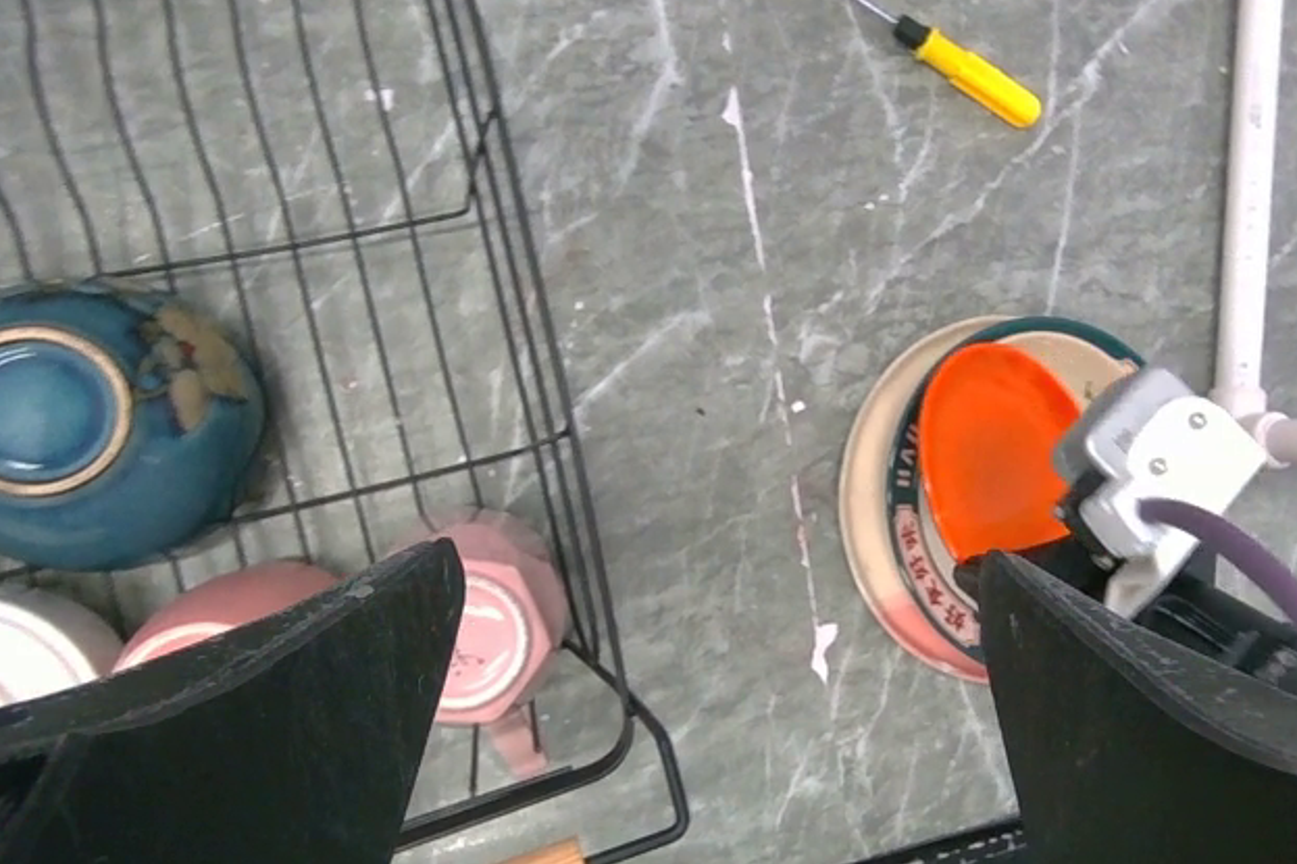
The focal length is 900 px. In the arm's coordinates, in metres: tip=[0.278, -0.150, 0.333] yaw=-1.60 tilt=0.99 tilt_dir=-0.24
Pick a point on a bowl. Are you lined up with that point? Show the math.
Bowl: at (80, 402)
Going straight down, the gripper lands at: (547, 538)
Error right in the image ≈ -0.175 m
Error up in the image ≈ 0.047 m
Image right, in the arm's axes = (cos(yaw), sin(yaw)) = (cos(-1.60), sin(-1.60)) = (-0.029, -1.000)
Image up, in the arm's axes = (-sin(yaw), cos(yaw)) = (1.000, -0.029)
Move = error right × image right + error up × image up = -0.175 × (-0.029, -1.000) + 0.047 × (1.000, -0.029) = (0.052, 0.174) m
Goal = tip + move = (0.278, -0.150) + (0.052, 0.174) = (0.330, 0.024) m
Length of the move = √(0.052² + 0.174²) = 0.182 m
Lined up (within 0.02 m)? 0.182 ≥ 0.02, so no
